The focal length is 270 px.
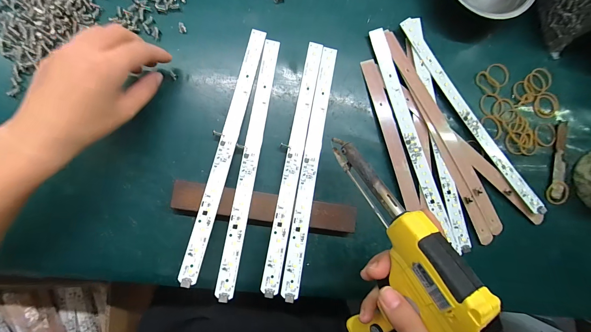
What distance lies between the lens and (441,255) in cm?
18.9

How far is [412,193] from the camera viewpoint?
324 mm

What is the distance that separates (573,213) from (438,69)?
0.28 metres

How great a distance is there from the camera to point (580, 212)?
1.227ft

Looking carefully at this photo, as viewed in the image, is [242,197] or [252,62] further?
[252,62]

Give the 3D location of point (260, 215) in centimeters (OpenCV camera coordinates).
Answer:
(-3.7, 5.2, 28.8)

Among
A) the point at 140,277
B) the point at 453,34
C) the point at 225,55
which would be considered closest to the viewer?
the point at 140,277

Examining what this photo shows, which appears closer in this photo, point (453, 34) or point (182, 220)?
point (182, 220)

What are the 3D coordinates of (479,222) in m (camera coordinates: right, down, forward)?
(0.227, 0.070, 0.337)

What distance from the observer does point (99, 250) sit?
28.0 centimetres

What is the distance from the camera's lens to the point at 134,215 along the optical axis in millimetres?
291

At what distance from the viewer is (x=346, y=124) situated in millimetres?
332

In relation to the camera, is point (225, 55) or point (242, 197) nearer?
point (242, 197)

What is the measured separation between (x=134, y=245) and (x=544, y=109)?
0.54m

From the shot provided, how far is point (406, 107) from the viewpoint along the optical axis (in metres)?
0.34

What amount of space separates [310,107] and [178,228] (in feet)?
0.65

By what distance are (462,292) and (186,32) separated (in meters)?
0.36

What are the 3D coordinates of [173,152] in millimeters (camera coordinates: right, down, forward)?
(-134, -15, 301)

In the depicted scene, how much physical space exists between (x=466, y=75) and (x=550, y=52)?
0.14m

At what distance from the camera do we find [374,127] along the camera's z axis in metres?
0.34

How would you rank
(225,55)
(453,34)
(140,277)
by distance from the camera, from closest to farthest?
(140,277), (225,55), (453,34)

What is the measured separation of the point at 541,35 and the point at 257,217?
45.5 cm

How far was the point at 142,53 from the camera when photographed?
0.791 ft
